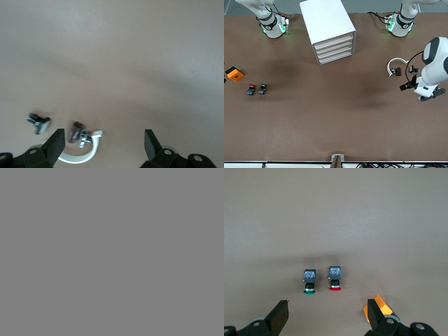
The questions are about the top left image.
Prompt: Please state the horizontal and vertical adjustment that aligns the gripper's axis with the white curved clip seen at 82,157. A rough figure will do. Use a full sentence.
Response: For a straight-on approach to the white curved clip seen at 82,157, shift the end effector 0.09m left and 0.19m down.

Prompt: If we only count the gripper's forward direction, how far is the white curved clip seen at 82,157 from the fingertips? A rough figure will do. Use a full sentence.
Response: The along-axis distance from the fingertips to the white curved clip seen at 82,157 works out to 0.25m.

